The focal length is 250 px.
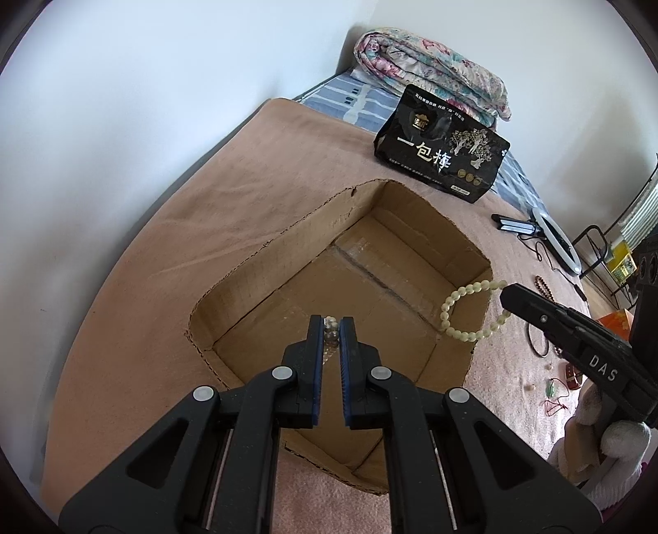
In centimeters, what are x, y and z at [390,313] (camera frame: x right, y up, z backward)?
(5.9, -5.3, -24.0)

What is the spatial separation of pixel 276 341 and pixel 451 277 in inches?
8.59

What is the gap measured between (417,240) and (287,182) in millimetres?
180

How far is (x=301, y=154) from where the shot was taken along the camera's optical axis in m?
0.365

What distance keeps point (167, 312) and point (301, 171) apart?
253mm

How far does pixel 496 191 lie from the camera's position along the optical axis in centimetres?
58.8

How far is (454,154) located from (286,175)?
29.5cm

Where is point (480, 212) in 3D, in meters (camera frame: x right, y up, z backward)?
(0.307, 0.095, -0.445)

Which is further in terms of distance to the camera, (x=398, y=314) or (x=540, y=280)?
(x=540, y=280)

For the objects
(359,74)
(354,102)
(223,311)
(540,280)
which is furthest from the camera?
(359,74)

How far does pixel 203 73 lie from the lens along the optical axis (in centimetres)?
21.7

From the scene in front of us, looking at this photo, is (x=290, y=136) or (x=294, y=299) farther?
(x=290, y=136)

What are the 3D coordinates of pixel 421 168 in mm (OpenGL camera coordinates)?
(160, 161, -406)

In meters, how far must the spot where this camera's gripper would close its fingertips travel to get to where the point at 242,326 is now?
0.096

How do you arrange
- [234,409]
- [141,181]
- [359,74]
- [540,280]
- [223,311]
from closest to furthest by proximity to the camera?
1. [234,409]
2. [223,311]
3. [141,181]
4. [540,280]
5. [359,74]

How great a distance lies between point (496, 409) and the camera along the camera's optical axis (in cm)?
20.6

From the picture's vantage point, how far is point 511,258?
387mm

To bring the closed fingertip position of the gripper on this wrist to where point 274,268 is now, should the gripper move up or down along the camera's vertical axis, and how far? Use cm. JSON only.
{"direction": "up", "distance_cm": 2.8}

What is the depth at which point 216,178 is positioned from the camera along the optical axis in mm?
286

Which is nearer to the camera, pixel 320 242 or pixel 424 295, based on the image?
pixel 320 242

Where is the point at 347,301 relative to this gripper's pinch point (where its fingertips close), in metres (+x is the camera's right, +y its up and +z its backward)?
(0.016, -0.005, -0.106)

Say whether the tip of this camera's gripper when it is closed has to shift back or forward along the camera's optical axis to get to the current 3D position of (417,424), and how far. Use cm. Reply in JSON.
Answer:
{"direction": "back", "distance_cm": 7.6}

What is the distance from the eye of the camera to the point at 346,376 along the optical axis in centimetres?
7.9

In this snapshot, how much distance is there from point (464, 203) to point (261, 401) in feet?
1.623

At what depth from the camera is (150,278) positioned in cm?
19.1

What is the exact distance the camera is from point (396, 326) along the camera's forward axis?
0.234m

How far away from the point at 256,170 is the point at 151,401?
0.295 m
